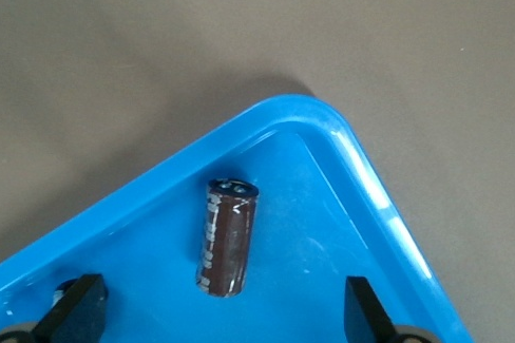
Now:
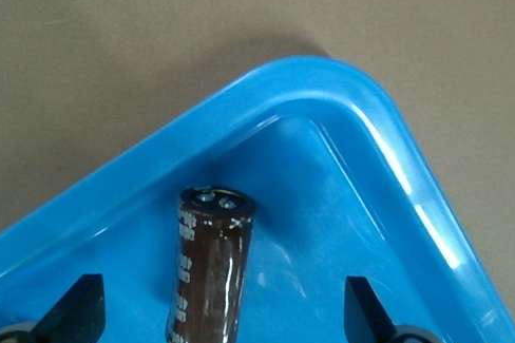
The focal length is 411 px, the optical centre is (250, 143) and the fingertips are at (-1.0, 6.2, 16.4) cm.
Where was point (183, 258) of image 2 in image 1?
[210, 225]
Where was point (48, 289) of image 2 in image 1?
[111, 250]
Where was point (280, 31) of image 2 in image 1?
[276, 73]
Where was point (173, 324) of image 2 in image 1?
[202, 271]
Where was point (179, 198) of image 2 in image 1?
[208, 185]
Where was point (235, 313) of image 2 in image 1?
[244, 263]
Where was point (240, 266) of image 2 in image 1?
[248, 231]
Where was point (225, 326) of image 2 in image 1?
[237, 272]
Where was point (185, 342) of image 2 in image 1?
[210, 283]
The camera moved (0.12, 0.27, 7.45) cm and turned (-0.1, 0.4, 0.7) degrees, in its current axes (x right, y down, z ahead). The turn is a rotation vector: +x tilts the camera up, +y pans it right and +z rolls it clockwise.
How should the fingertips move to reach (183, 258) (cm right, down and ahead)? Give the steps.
Match in image 1: (210, 225)
Lens distortion: small
Corrected for the turn = (210, 225) rotated by (0.1, -0.4, -0.7) degrees = (208, 225)
Parallax in y = 225 - 258 = -33 px
Pixels from centre = 225 - 143 = 82 px
Depth = (focal length · move down - pixels from centre · move ahead) / parallax = (411 · 0.27 - 82 · 7.45) / (-33) = (110.97 - 610.9) / (-33) = -499.93 / (-33) = 15.1 cm
Right of the camera = (x - centre x) · depth / focal length = (183 - 250) · 15.1 / 411 = -2.5 cm
Down from the camera = (y - centre y) · depth / focal length = (258 - 143) · 15.1 / 411 = 4.2 cm
Offset = (right, down, depth) - fingertips = (-2.5, 4.2, 15.1) - (-1.0, 6.2, 16.4) = (-1.5, -2.0, -1.3) cm
Would closing now pinch that exact spot? no
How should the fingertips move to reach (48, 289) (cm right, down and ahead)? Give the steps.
Match in image 1: (111, 250)
Lens distortion: small
Corrected for the turn = (111, 250) rotated by (0.1, -0.4, -0.7) degrees = (109, 251)
Parallax in x = 109 - 48 = 61 px
Pixels from centre = 109 - 250 = -141 px
Depth = (focal length · move right - pixels from centre · move ahead) / parallax = (411 · 0.12 - (-141) · 7.45) / 61 = (49.32 - (-1050.45)) / 61 = 1099.77 / 61 = 18.0 cm
Right of the camera ≈ -9.0 cm
Down from the camera ≈ 6.5 cm
Offset = (right, down, depth) - fingertips = (-9.0, 6.5, 18.0) - (-1.0, 6.2, 16.4) = (-8.0, 0.3, 1.6) cm
Would closing now pinch that exact spot? no
